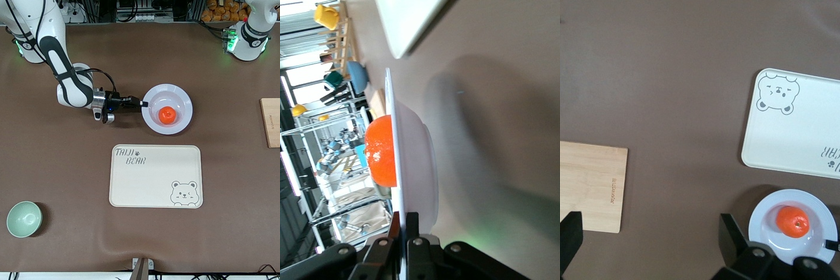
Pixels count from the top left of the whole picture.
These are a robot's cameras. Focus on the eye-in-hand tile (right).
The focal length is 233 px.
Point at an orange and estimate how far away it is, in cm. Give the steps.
Pixel: (792, 221)
Edges: (784, 233), (802, 209)
Span in the image = √((802 - 784)² + (233 - 209)²) = 30 px
Physical span ≈ 8.0 cm
Depth = focal length × physical span / span in the image = 233 × 8.0 / 30 = 62.1 cm
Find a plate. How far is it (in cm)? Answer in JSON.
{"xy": [771, 223], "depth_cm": 66.0}
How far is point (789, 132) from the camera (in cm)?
63.3
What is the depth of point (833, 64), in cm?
61.6
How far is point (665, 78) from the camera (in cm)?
60.1
